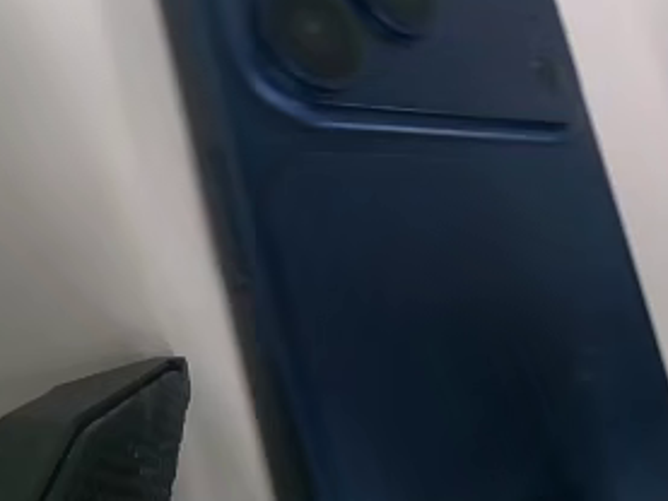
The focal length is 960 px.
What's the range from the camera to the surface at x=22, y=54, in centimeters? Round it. 11 cm
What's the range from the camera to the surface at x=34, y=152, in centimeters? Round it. 10 cm
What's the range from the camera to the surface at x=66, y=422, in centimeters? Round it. 8 cm
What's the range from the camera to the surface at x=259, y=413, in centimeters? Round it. 11 cm
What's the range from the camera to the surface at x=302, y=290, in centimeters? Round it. 11 cm
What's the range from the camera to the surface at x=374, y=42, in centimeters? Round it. 13 cm
